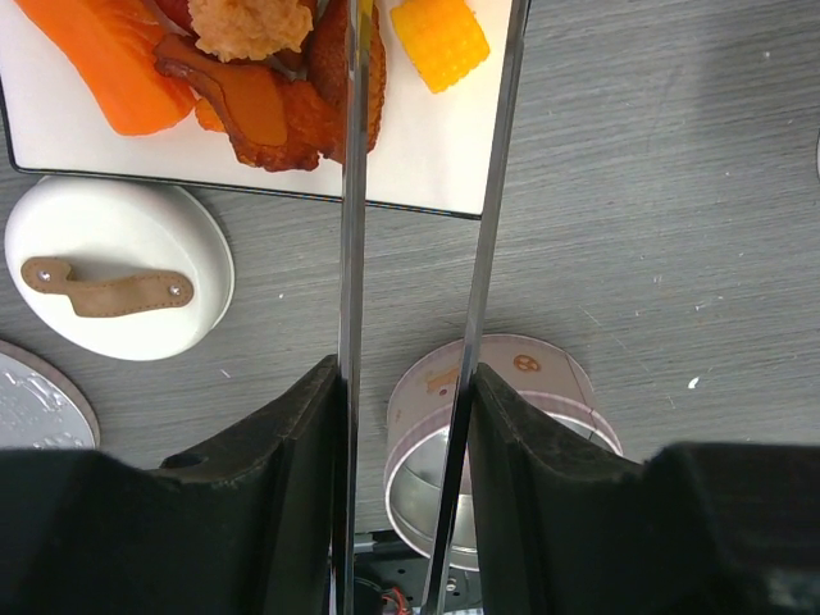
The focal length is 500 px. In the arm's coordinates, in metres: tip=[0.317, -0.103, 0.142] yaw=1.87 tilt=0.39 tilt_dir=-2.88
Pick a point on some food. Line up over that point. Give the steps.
Food: at (440, 32)
Where the gripper would land: (402, 226)
Error right in the picture ≈ 0.014 m
Error up in the picture ≈ 0.089 m
Picture right, in the arm's axes = (cos(yaw), sin(yaw)) = (cos(1.87), sin(1.87)) = (-0.295, 0.956)
Picture up, in the arm's axes = (-sin(yaw), cos(yaw)) = (-0.956, -0.295)
Move = error right × picture right + error up × picture up = 0.014 × (-0.295, 0.956) + 0.089 × (-0.956, -0.295) = (-0.089, -0.013) m
Goal = tip + move = (0.317, -0.103) + (-0.089, -0.013) = (0.228, -0.116) m
Distance to move = √((-0.089)² + (-0.013)²) = 0.090 m
Lined up before moving (within 0.02 m)? 0.090 ≥ 0.02, so no
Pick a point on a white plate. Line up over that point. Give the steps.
White plate: at (428, 163)
Where the gripper would land: (402, 226)
Error right in the picture ≈ 0.012 m
Error up in the picture ≈ 0.036 m
Picture right, in the arm's axes = (cos(yaw), sin(yaw)) = (cos(1.87), sin(1.87)) = (-0.295, 0.956)
Picture up, in the arm's axes = (-sin(yaw), cos(yaw)) = (-0.956, -0.295)
Move = error right × picture right + error up × picture up = 0.012 × (-0.295, 0.956) + 0.036 × (-0.956, -0.295) = (-0.038, 0.001) m
Goal = tip + move = (0.317, -0.103) + (-0.038, 0.001) = (0.279, -0.102) m
Distance to move = √((-0.038)² + 0.001²) = 0.038 m
Lined up before moving (within 0.02 m)? 0.038 ≥ 0.02, so no
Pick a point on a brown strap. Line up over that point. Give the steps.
Brown strap: at (149, 291)
Where the gripper would land: (402, 226)
Error right in the picture ≈ -0.125 m
Error up in the picture ≈ -0.024 m
Picture right, in the arm's axes = (cos(yaw), sin(yaw)) = (cos(1.87), sin(1.87)) = (-0.295, 0.956)
Picture up, in the arm's axes = (-sin(yaw), cos(yaw)) = (-0.956, -0.295)
Move = error right × picture right + error up × picture up = -0.125 × (-0.295, 0.956) + (-0.024) × (-0.956, -0.295) = (0.060, -0.112) m
Goal = tip + move = (0.317, -0.103) + (0.060, -0.112) = (0.377, -0.215) m
Distance to move = √(0.060² + (-0.112)²) = 0.127 m
Lined up before moving (within 0.02 m)? 0.127 ≥ 0.02, so no
